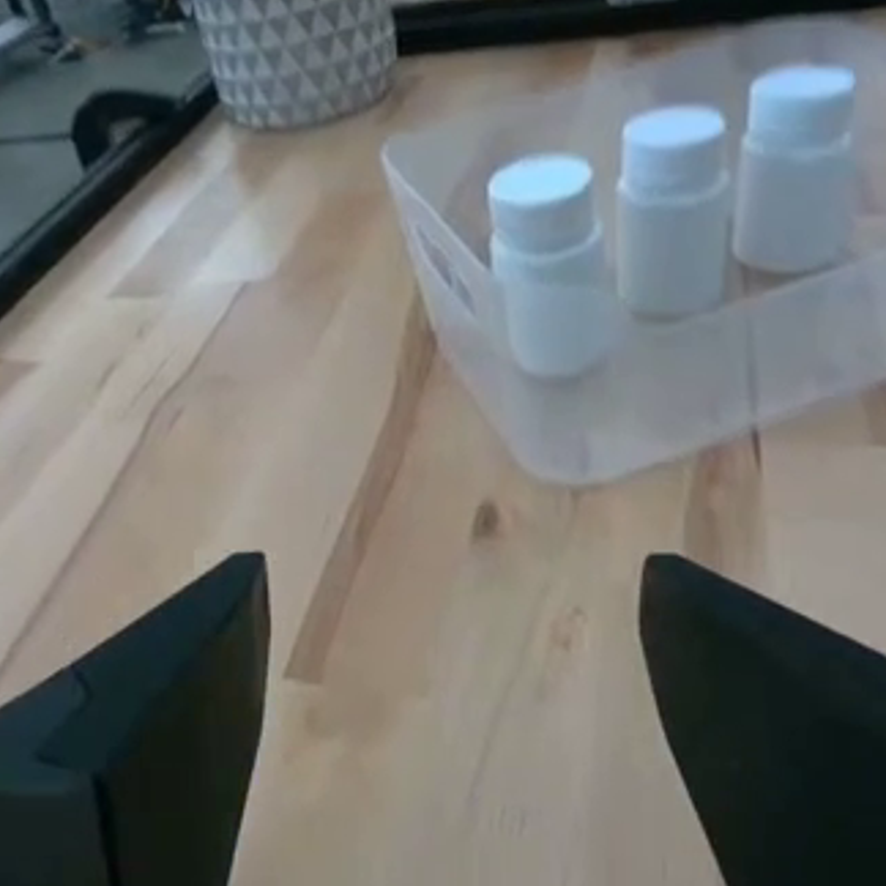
Operator: Could the fingertips reach the bottle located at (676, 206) by traveling at most 0.4 meters in a straight line?
1) No 2) Yes
Robot: 2) Yes
Operator: which way should the gripper go, right or left, to line up with the white cap located at (802, 97)?
1) right 2) left
Robot: 1) right
Operator: Down or up in the image: which way moves the gripper toward the white cap located at (802, 97)?
1) up 2) down
Robot: 1) up
